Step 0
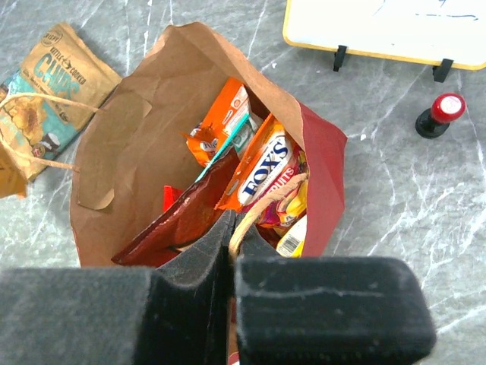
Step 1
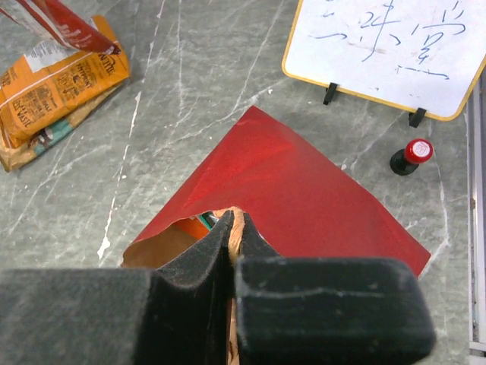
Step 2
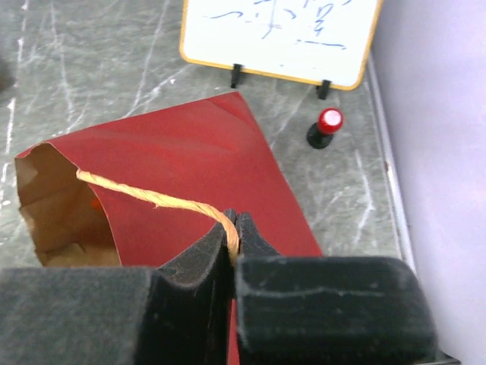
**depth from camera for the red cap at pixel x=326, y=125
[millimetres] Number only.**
423

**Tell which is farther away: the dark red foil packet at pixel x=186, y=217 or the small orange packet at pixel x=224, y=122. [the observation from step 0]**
small orange packet

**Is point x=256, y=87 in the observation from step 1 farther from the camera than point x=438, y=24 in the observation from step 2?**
Yes

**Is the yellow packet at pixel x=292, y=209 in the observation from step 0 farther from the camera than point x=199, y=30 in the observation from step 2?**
No

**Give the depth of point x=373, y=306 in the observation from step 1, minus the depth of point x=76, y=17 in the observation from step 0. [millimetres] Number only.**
-604

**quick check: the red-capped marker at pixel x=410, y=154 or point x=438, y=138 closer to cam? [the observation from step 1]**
red-capped marker at pixel x=410, y=154

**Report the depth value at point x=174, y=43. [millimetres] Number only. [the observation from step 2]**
526

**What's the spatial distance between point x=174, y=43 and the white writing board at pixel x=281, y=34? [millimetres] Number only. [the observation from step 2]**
193

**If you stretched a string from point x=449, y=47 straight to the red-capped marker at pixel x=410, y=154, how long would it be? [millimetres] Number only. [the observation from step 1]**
180

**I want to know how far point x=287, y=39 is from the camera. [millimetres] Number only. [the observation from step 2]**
471

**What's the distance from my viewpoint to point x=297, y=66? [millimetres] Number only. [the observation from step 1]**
521

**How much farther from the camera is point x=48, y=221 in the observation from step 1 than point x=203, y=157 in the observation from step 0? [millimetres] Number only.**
176

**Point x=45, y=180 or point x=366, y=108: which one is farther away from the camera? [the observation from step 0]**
point x=45, y=180

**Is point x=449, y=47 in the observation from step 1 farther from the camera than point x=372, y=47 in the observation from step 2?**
No

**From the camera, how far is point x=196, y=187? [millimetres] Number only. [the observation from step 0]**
328

